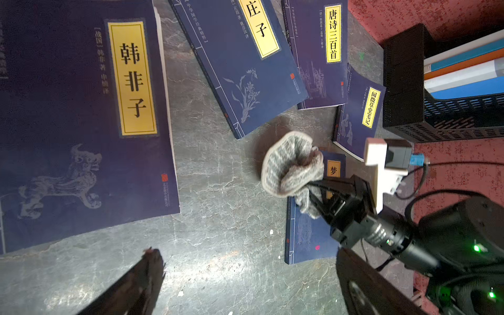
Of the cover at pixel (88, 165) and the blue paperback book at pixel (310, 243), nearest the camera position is the cover.
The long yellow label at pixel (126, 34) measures 1 inch across.
